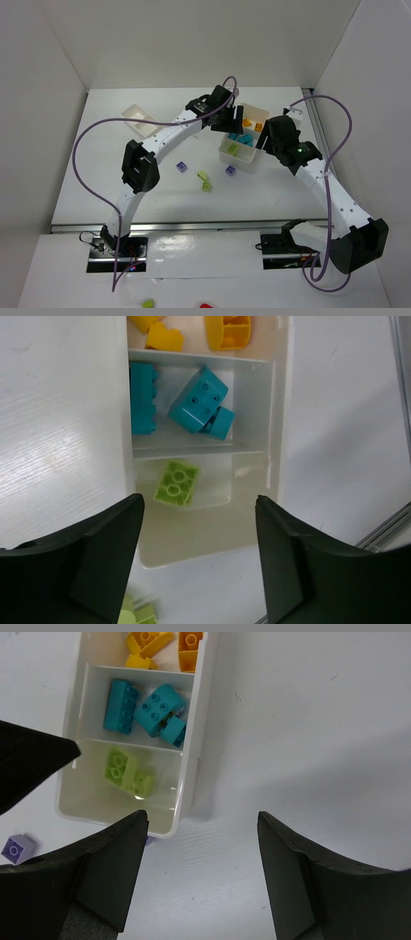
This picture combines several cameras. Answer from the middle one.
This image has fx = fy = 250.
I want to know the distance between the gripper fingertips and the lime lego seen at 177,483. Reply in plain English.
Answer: Estimated at 12.7 cm.
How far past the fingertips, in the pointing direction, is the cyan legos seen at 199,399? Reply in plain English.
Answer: Something like 12.2 cm.
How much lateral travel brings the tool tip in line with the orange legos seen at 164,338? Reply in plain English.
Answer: 3.2 cm left, roughly.
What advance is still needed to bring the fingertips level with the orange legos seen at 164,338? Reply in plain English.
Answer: Close to 15.4 cm.
